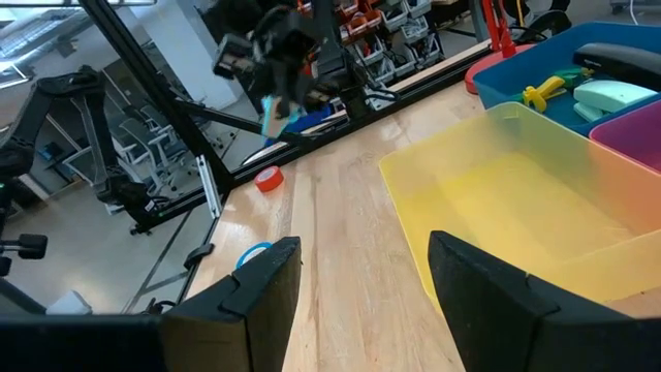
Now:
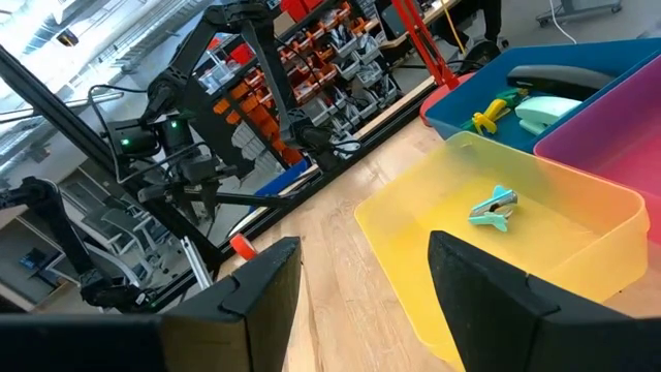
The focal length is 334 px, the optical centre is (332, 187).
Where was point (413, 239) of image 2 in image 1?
[432, 203]
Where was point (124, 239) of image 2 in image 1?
[138, 150]
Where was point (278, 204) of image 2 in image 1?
[298, 142]
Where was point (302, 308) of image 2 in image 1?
[307, 245]
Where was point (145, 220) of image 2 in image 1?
[160, 136]
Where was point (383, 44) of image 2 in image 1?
[436, 0]
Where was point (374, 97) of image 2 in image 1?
[414, 56]
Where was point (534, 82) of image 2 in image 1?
[604, 63]
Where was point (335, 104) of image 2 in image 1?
[371, 55]
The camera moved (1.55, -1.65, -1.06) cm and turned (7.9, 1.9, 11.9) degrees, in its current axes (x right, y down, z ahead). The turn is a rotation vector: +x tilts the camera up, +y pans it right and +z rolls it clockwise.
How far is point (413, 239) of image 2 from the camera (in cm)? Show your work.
In image 1: (432, 203)
Lens distortion: small
With the camera's turn undone = (432, 203) rotated by (-7.9, -1.9, -11.9) degrees = (427, 229)
Disparity in x = 427 − 413 = 14 px
Pixels from centre = 427 − 332 = 95 px
Depth = (focal length × move right − pixels from centre × move ahead) / disparity = (334 × 1.55 − 95 × (-1.06)) / 14 = (517.7 − (-100.7)) / 14 = 618.4 / 14 = 44.2 cm
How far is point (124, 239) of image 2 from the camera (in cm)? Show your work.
In image 1: (138, 150)
Lens distortion: small
With the camera's turn undone = (138, 150) rotated by (-7.9, -1.9, -11.9) degrees = (124, 238)
Disparity in y = 238 − 239 = -1 px, too small to triangulate
Estimated depth ≈ 361.4 cm
